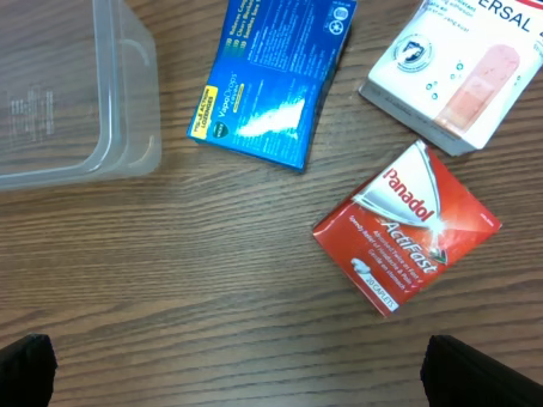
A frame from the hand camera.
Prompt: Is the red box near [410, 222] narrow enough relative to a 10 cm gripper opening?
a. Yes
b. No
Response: a

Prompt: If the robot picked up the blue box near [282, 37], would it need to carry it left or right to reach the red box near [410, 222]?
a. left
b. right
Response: b

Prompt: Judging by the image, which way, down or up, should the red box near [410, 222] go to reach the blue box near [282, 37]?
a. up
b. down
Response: a

